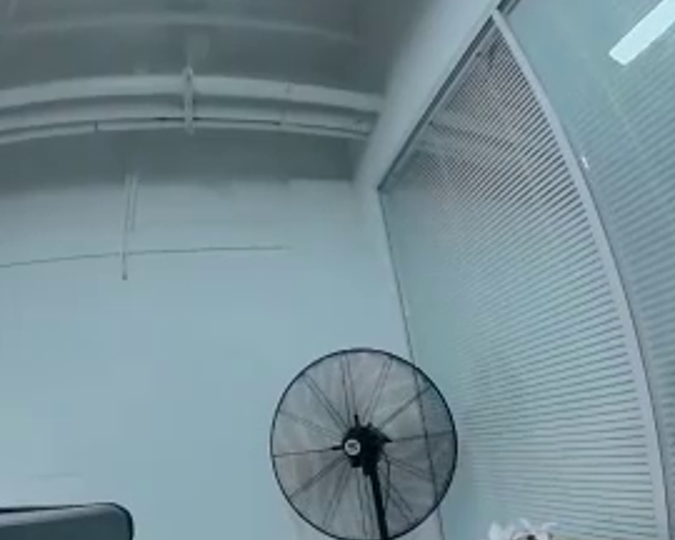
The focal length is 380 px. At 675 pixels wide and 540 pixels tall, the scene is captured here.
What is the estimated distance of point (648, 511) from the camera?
59.1 cm

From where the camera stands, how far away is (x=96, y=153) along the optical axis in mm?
2095

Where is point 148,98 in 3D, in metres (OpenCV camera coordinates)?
(-0.919, -0.874, 1.780)

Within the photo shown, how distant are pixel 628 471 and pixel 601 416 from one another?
0.508ft

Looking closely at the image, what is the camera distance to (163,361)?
1.647 metres

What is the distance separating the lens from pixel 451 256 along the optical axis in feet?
4.797

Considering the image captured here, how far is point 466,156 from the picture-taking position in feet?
4.566

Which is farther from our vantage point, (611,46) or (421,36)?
(421,36)

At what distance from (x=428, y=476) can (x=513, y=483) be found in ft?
1.186

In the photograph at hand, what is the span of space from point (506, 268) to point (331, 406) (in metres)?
0.860

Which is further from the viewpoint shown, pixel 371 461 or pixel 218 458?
pixel 218 458

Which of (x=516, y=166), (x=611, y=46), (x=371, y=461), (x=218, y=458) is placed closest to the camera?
(x=611, y=46)

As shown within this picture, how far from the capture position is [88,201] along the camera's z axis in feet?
6.371

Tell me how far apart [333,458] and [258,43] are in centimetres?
247.7

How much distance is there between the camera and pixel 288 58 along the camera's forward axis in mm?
2475

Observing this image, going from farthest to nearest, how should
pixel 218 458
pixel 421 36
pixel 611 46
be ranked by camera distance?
1. pixel 421 36
2. pixel 218 458
3. pixel 611 46

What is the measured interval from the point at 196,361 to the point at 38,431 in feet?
2.675

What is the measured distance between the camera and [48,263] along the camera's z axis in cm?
173.2

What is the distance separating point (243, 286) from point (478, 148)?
1246mm

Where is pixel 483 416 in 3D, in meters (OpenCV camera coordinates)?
(0.522, 0.503, 1.206)

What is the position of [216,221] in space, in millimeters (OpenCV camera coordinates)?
(-653, -276, 2051)

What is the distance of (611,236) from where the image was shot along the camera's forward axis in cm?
81.8

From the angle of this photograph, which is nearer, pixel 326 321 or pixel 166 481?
pixel 166 481
